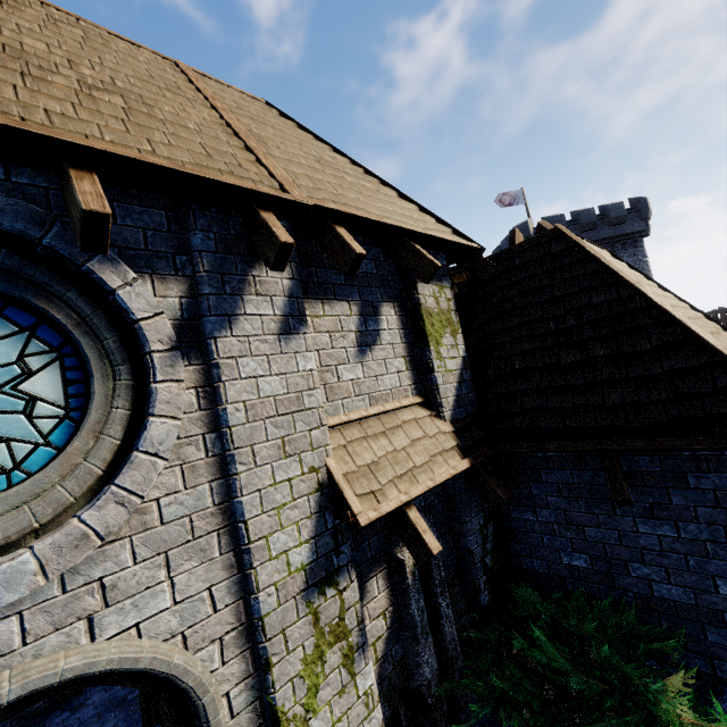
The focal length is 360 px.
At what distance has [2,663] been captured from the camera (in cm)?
197

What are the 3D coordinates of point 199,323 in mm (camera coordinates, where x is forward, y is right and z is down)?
(3033, -1370, -336)

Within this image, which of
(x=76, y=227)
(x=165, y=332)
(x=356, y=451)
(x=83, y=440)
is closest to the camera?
(x=76, y=227)

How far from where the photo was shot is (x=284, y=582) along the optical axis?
9.82 feet

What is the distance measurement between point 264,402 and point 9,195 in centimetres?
218

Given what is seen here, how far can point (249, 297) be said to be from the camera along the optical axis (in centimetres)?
327

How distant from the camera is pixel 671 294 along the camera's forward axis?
7.78m

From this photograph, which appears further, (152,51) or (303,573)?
(152,51)

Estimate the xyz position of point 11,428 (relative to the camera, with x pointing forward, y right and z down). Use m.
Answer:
(2.34, -2.26, 0.42)

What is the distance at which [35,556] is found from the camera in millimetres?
2102

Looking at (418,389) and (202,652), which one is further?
(418,389)

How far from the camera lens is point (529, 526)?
17.5ft

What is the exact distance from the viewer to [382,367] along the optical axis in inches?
180

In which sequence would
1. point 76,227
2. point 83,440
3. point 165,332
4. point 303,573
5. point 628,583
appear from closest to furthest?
point 76,227 → point 83,440 → point 165,332 → point 303,573 → point 628,583

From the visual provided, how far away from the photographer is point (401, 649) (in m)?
3.95

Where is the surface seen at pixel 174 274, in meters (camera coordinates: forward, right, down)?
(2.97, -1.55, -0.73)

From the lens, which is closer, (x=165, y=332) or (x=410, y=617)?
(x=165, y=332)

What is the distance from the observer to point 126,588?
238 cm

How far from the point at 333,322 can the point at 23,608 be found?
323cm

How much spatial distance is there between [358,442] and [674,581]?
4.00 meters

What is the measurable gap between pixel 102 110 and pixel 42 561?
10.7 ft

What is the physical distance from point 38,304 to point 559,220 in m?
36.1

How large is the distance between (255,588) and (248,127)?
16.5ft
